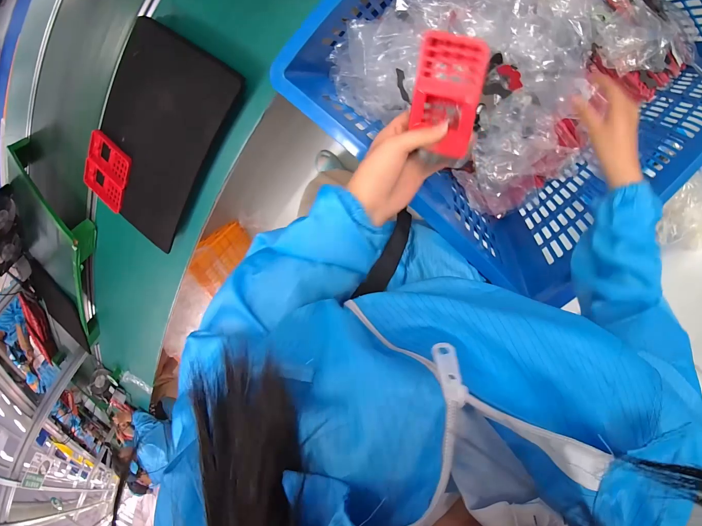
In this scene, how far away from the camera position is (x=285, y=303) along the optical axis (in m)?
0.285

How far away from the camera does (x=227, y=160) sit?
0.448 metres

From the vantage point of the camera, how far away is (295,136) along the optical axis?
3.196 ft

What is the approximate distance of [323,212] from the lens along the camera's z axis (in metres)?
0.278

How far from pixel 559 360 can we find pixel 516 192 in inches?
20.21

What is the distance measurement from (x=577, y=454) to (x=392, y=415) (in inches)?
3.33

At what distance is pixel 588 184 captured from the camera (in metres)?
0.420

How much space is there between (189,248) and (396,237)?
407 millimetres

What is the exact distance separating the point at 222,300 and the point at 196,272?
877mm

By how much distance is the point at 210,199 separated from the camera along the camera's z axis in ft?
1.615

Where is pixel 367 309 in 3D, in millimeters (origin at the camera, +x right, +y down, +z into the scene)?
(12, 36, 243)

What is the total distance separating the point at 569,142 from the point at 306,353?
60.2 cm

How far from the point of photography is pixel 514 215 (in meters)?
0.559

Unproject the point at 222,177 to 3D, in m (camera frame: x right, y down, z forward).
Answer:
(-0.211, -0.136, 0.467)

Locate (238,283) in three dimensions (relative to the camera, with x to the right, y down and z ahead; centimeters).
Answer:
(-11.4, 2.1, 30.5)

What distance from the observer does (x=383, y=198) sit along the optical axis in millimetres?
293

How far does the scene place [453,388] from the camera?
12.6cm

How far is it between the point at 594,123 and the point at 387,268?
293 millimetres
